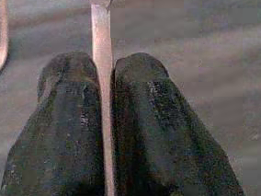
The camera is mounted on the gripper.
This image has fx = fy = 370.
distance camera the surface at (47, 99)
~7.4 cm
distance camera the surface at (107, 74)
~10.4 cm
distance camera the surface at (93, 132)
~6.8 cm
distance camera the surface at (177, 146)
~6.8 cm
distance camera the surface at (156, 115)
~7.2 cm
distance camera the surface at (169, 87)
~8.0 cm
